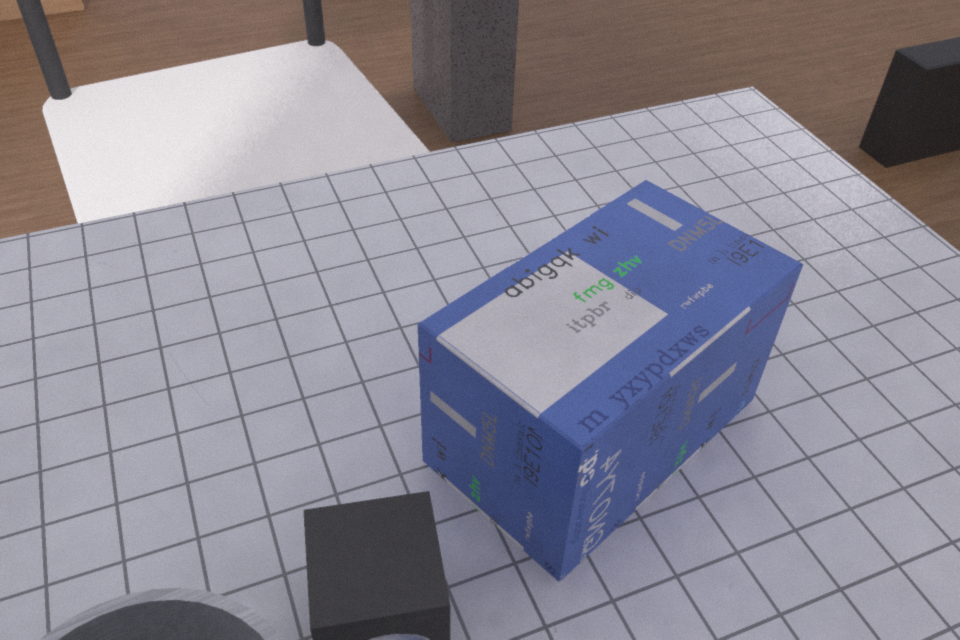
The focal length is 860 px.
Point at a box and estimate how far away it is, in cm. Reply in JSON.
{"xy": [597, 368], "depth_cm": 26.8}
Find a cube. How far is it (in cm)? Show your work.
Position in the image: (376, 570)
Edge pixels: (307, 572), (442, 565)
Size in pixels = √((442 − 307)² + (572 − 565)²) = 135 px
Actual size ≈ 4.0 cm
Distance from the camera = focal length × actual size / size in pixels = 860 × 4.0 / 135 = 25.5 cm
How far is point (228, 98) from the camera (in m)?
1.22
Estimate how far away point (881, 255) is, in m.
0.43
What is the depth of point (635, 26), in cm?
245.1
